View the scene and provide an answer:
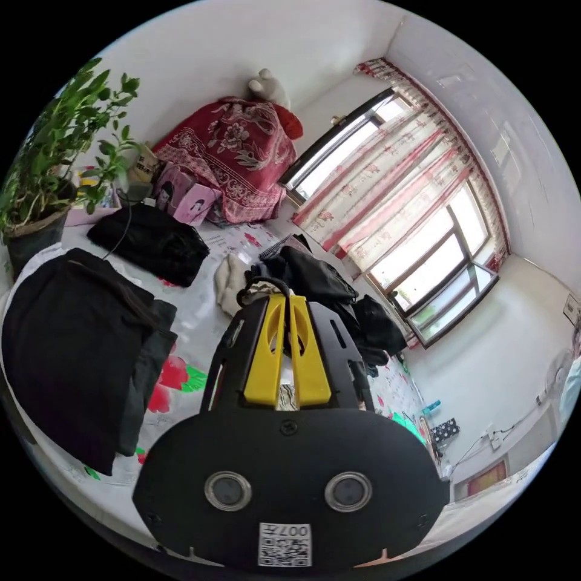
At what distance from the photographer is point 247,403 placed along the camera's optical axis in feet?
0.198

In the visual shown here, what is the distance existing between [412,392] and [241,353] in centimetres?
238.5

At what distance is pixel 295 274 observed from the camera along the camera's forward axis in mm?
557

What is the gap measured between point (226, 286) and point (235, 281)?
0.041 meters

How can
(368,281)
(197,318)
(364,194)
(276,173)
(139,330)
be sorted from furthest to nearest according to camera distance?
1. (368,281)
2. (364,194)
3. (276,173)
4. (197,318)
5. (139,330)

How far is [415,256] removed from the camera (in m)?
1.835

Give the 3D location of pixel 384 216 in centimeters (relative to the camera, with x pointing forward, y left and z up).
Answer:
(148.8, -95.4, 80.7)

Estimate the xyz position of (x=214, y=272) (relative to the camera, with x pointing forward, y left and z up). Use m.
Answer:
(0.637, 0.306, 0.093)

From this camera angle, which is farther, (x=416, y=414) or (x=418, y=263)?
(x=418, y=263)

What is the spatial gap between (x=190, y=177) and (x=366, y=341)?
3.479 ft

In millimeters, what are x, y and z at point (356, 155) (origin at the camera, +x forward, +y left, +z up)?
(1160, -589, 1264)

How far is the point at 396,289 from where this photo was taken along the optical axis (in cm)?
211.2

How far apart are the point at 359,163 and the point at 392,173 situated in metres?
0.313

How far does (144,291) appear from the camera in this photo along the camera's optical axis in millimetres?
322

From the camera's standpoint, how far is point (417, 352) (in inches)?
80.11

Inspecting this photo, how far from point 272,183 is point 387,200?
118.2 cm

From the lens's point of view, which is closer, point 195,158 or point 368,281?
point 195,158

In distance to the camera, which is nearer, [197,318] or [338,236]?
[197,318]

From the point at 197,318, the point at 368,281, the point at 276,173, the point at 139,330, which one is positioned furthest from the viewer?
the point at 368,281

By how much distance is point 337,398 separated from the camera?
60mm

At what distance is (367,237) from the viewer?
5.280 ft

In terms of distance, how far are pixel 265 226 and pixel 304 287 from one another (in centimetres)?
127.4

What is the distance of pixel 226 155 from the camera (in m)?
0.626
